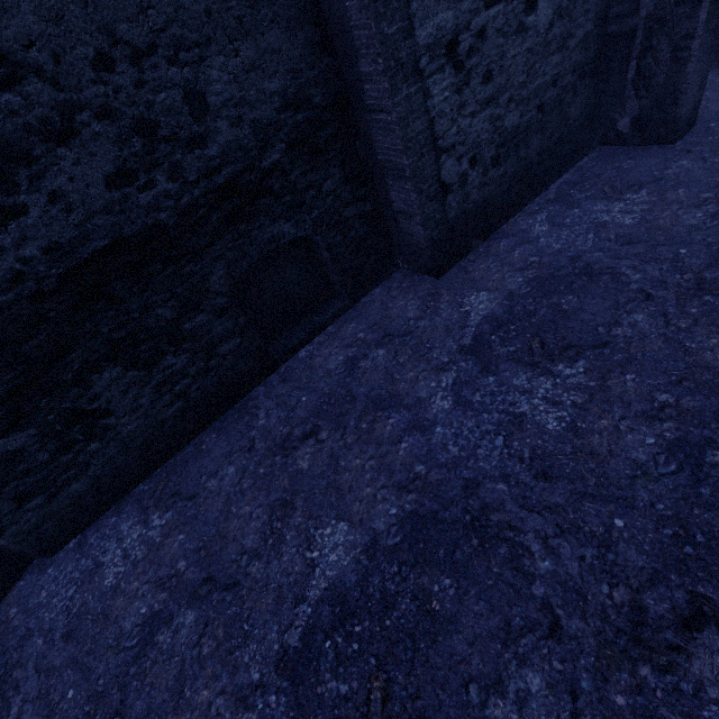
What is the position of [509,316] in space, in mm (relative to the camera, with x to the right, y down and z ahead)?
(1797, -518, 4309)

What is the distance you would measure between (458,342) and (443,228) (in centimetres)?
172

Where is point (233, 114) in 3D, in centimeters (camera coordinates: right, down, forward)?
(-127, -247, 362)

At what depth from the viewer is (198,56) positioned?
10.7 feet

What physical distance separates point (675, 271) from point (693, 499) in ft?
8.58

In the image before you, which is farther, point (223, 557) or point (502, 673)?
point (223, 557)

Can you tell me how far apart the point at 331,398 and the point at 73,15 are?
3.97 meters

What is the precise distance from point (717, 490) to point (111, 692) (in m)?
4.95

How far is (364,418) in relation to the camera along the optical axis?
13.2 ft

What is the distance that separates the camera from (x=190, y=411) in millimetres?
4617

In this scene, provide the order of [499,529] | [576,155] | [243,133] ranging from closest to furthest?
[499,529], [243,133], [576,155]

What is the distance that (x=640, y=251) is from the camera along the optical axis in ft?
14.0

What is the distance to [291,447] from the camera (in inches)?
162

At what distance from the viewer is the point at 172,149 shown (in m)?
3.43

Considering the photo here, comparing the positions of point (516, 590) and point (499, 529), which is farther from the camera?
point (499, 529)

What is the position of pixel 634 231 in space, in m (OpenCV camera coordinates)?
(3.47, -1.61, 4.54)

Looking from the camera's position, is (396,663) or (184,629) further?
(184,629)

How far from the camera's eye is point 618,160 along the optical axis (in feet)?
19.0

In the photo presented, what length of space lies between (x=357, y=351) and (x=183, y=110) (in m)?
3.12

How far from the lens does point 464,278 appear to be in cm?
512

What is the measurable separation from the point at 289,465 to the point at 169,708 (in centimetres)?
205

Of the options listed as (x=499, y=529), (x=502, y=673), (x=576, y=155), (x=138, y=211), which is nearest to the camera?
(x=502, y=673)

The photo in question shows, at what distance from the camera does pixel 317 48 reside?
12.6ft
